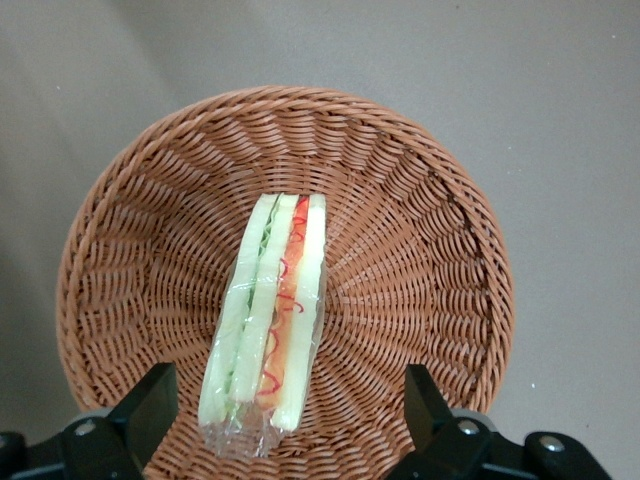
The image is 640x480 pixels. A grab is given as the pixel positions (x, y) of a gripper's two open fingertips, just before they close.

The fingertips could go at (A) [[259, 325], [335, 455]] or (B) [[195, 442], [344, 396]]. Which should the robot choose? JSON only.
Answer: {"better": "B", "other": "slips"}

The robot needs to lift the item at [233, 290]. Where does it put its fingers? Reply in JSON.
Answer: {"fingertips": [[188, 361], [335, 360]]}

